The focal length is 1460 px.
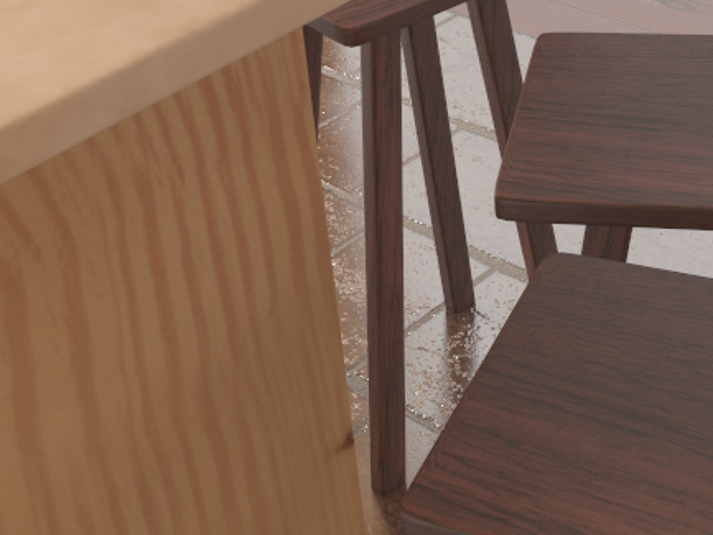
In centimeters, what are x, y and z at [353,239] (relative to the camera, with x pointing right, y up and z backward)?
(-1, 6, -304)

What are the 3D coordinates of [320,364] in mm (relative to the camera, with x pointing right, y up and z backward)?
(-46, -123, -1845)

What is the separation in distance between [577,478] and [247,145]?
0.59 metres

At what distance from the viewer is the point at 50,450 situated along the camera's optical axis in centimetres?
156

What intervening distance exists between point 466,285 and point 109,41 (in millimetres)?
1802

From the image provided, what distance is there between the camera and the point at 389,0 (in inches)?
77.8

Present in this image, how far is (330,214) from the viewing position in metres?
3.12

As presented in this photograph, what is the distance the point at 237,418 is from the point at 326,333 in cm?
16

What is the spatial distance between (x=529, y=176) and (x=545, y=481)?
0.47m

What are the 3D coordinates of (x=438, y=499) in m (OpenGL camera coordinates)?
(0.07, -0.19, -1.20)

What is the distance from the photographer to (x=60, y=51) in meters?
1.02

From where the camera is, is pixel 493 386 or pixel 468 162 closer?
pixel 493 386

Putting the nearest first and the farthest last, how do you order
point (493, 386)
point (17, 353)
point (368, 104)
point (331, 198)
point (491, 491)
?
point (491, 491) → point (493, 386) → point (17, 353) → point (368, 104) → point (331, 198)

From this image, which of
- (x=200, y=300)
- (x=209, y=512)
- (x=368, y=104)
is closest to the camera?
(x=200, y=300)

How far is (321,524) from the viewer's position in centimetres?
197

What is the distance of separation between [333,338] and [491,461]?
2.10 feet

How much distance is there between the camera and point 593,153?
5.27 feet

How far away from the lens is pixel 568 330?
136cm

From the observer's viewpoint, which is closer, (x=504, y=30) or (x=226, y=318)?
(x=226, y=318)

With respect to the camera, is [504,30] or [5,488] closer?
[5,488]

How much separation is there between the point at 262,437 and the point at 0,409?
1.36ft

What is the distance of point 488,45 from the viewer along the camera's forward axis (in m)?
2.18

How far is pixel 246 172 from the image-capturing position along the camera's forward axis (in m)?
1.62
